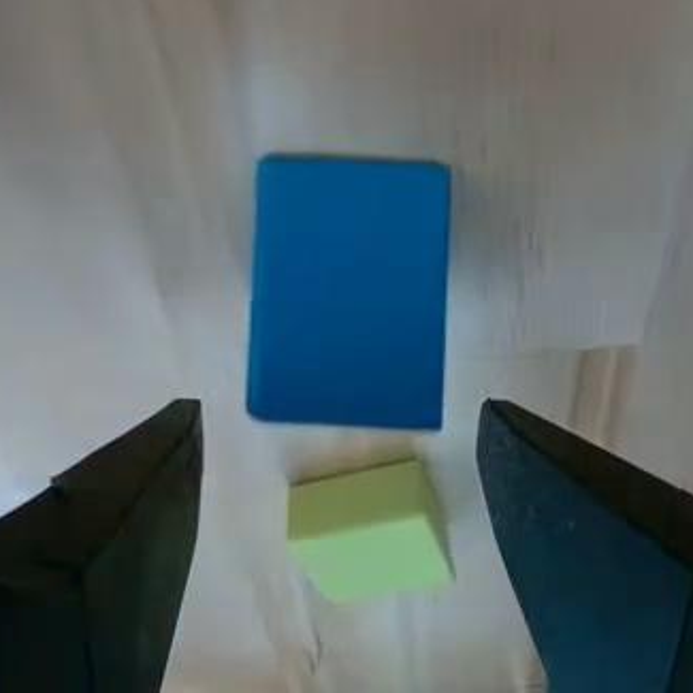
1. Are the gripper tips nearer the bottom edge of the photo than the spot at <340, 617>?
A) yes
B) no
B)
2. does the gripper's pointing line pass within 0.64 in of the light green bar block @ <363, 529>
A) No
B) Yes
A)
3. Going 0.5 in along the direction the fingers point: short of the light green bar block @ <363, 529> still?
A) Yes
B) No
A)
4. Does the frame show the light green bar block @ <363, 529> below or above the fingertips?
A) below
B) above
A)
